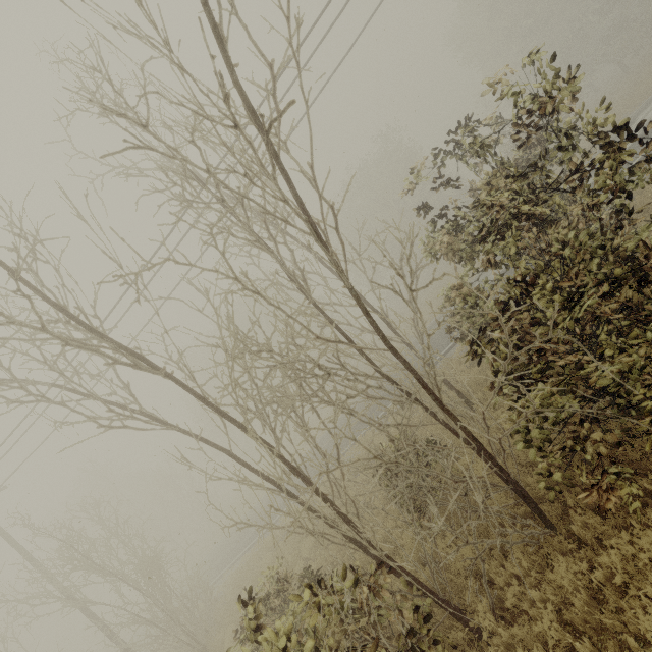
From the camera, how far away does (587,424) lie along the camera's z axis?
4156mm

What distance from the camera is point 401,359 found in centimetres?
445

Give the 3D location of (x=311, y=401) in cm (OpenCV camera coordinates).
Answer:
(-24, 122, 525)

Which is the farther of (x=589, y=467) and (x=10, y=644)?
(x=10, y=644)

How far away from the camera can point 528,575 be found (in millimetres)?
5309

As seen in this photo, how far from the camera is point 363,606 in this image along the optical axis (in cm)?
415

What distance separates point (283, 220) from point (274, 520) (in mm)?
20104

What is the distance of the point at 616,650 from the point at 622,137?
581 centimetres

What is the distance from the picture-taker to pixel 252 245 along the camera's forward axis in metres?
5.72

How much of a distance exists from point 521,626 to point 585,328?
4.30 meters

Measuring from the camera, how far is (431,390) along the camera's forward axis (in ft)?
15.1

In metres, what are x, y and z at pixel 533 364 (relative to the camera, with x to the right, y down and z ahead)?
(3.35, 0.62, 5.26)

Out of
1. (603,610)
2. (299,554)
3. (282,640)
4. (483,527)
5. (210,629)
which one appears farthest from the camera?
(210,629)

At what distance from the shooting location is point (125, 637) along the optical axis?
107 ft

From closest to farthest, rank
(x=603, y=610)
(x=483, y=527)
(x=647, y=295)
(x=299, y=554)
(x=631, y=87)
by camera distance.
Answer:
1. (x=647, y=295)
2. (x=603, y=610)
3. (x=483, y=527)
4. (x=299, y=554)
5. (x=631, y=87)

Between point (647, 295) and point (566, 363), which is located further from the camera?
point (566, 363)

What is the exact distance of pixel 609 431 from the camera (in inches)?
215

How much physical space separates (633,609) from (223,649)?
13.3m

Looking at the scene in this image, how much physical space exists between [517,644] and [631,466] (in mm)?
3102

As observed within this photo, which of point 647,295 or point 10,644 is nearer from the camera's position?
point 647,295
